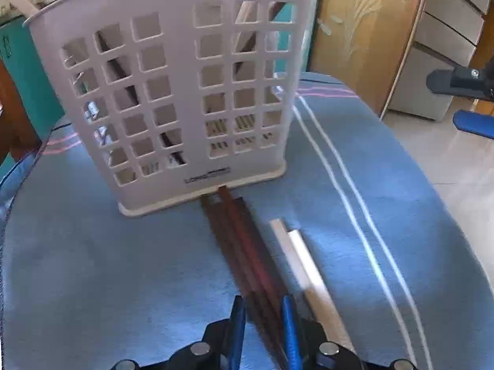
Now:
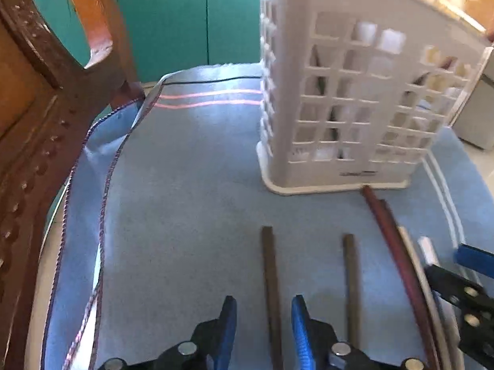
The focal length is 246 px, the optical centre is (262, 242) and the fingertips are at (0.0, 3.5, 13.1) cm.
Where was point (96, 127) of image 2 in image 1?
[2, 184]
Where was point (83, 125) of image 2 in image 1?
out of view
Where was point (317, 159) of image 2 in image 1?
[146, 174]
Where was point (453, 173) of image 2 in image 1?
[355, 144]
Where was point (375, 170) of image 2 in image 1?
[225, 167]
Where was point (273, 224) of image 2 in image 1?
[130, 249]
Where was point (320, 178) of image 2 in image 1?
[166, 191]
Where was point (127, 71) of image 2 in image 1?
[20, 127]
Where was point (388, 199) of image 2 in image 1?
[250, 195]
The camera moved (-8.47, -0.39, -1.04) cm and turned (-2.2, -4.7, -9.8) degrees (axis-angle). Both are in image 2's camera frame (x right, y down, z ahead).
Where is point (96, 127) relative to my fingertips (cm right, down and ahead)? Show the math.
In image 1: (2, 184)
Lens distortion: too large to triangulate
Depth: about 17.3 cm
Right of the camera: about -15.6 cm
Down from the camera: about -10.7 cm
From the fingertips = (right, down, depth) - fingertips = (-15.6, -10.7, 17.3) - (0.0, 3.5, 13.1) = (-15.6, -14.2, 4.2) cm
Between the fingers? no
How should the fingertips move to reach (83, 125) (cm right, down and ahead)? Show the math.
In image 1: out of view, so can't triangulate
Depth: about 13.0 cm
Right of the camera: about -13.2 cm
Down from the camera: about -8.6 cm
From the fingertips = (right, down, depth) - fingertips = (-13.2, -8.6, 13.0) - (0.0, 3.5, 13.1) = (-13.2, -12.1, -0.1) cm
Between the fingers? no
